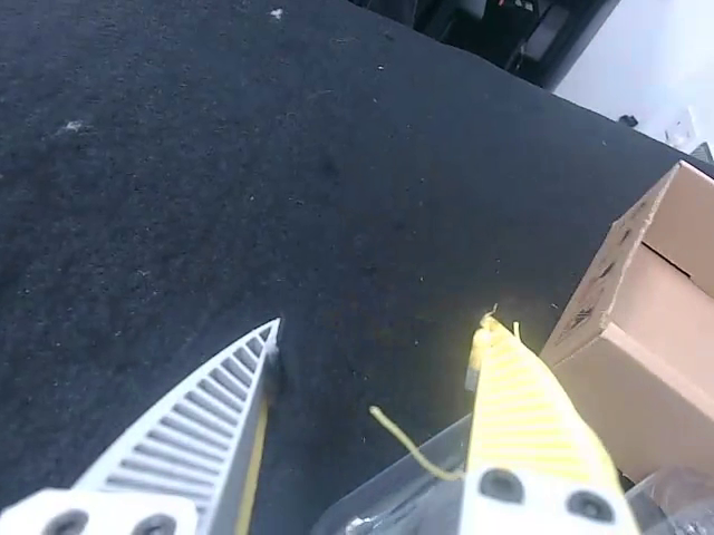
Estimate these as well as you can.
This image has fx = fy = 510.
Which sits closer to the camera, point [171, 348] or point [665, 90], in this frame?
point [171, 348]
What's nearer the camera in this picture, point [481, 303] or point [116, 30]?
point [481, 303]
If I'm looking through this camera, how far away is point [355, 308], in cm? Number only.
22.3
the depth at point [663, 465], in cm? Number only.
19.0
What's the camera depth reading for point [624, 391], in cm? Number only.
18.3
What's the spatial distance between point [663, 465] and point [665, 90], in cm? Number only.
157.7
